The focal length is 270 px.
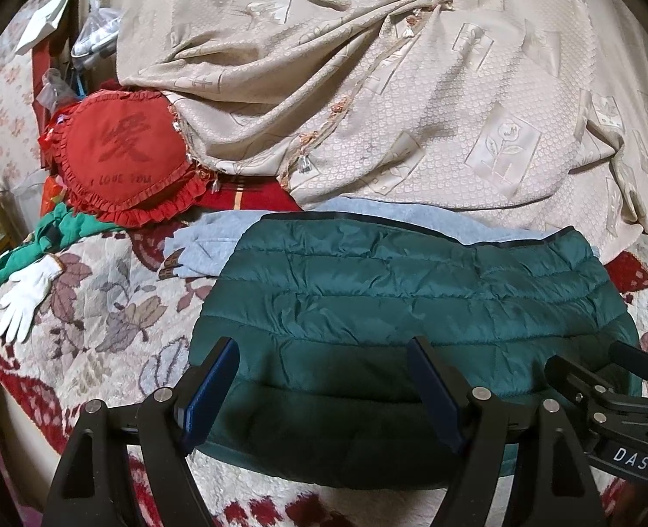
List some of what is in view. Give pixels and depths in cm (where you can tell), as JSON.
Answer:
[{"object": "beige patterned cloth", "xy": [367, 86], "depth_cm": 39.0}, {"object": "white glove", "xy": [24, 299]}, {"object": "green garment", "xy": [55, 234]}, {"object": "red heart cushion", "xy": [124, 152], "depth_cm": 38.2}, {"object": "dark green quilted puffer jacket", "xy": [410, 299], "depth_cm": 18.4}, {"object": "light blue garment", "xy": [211, 247], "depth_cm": 39.1}]

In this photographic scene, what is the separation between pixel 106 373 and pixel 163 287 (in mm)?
175

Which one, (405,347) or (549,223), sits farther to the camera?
(549,223)

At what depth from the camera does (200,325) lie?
178mm

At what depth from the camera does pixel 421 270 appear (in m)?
0.20

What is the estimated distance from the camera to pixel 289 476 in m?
0.12

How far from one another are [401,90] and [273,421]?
1.570 ft

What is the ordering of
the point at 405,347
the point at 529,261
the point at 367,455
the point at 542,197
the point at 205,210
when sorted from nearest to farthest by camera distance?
the point at 367,455 → the point at 405,347 → the point at 529,261 → the point at 542,197 → the point at 205,210

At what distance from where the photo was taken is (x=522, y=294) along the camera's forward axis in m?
0.18

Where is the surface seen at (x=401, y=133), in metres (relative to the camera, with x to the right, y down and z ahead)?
(0.128, -0.215, 0.394)

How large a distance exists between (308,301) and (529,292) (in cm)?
19.5

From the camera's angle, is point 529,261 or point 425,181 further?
point 425,181

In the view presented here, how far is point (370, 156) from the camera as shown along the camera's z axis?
415mm

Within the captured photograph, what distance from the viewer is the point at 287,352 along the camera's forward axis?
16.0 cm

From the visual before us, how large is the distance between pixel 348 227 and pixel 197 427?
0.20 metres

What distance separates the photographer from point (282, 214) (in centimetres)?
27.7

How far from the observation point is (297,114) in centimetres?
43.9

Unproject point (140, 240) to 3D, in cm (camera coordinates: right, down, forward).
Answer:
(-34.5, -4.6, 41.5)
